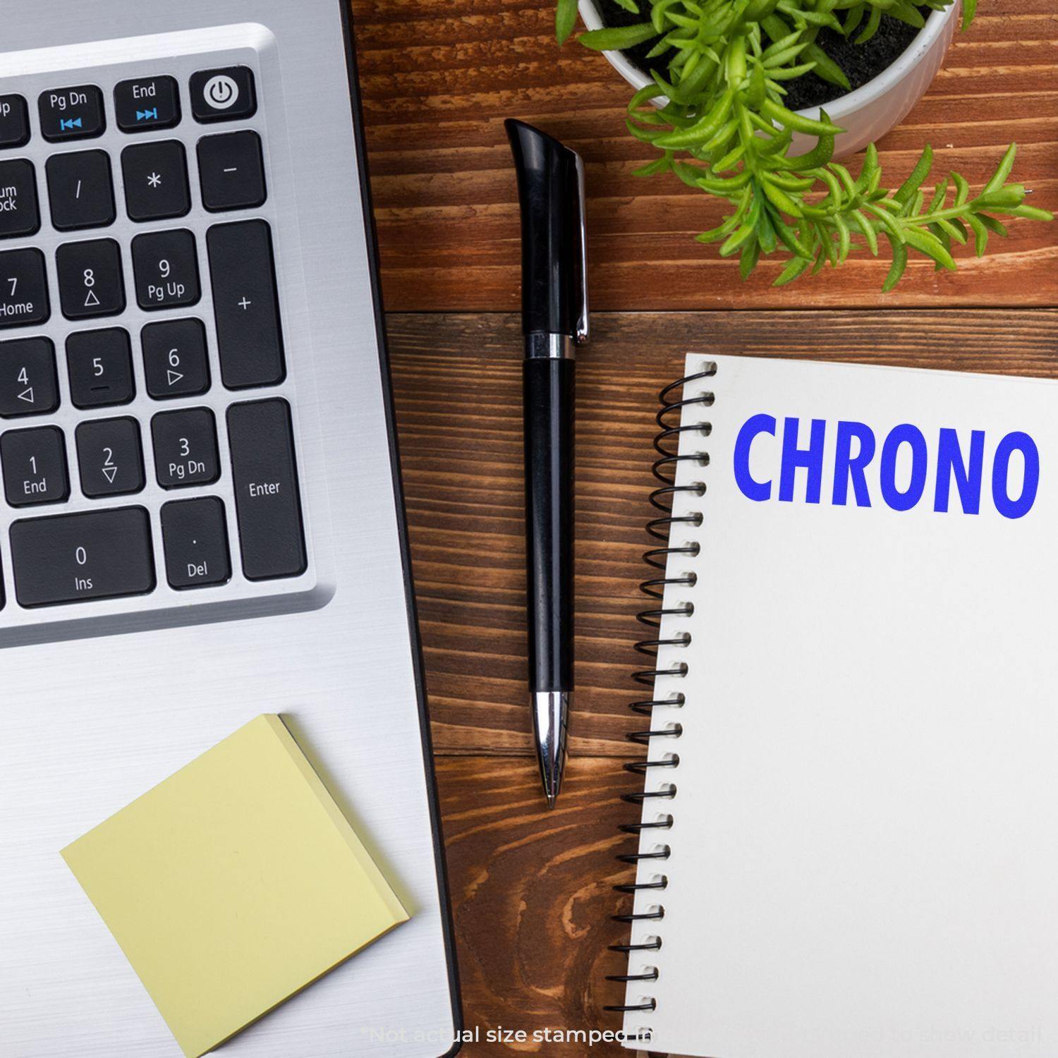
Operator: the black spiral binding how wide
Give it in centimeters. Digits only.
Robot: 1.2
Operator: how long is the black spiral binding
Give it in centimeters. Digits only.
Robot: 14.5
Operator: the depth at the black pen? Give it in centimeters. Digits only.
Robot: 31.8
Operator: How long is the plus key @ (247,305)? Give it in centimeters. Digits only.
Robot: 3.2
